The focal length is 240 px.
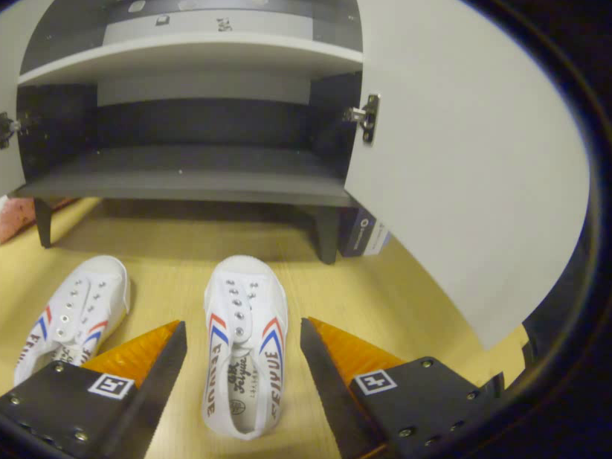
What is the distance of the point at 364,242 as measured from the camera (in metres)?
0.38

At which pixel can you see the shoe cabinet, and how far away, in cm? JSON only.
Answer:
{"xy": [188, 175], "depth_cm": 26.2}

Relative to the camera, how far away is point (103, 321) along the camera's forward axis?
0.14 metres

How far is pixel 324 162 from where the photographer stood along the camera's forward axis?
41.2 centimetres

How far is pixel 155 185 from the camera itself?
0.22m

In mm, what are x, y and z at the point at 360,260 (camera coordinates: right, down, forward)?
(89, 56, 378)

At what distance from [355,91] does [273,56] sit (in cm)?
12.1

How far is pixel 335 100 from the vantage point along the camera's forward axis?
0.34 m

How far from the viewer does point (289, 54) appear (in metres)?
0.22

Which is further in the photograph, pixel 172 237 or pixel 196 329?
pixel 172 237

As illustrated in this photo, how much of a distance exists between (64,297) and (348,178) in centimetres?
35.8

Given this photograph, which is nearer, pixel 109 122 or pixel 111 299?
pixel 111 299

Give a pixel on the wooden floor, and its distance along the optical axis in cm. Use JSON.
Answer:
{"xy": [359, 294], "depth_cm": 31.0}

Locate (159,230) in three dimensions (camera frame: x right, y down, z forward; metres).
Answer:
(-0.244, 0.004, 0.345)

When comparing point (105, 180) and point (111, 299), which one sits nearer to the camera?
point (111, 299)

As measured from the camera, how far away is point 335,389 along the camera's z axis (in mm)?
85

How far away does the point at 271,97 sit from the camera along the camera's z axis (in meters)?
0.43

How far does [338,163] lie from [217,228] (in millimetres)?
236

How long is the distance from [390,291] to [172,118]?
0.55 metres
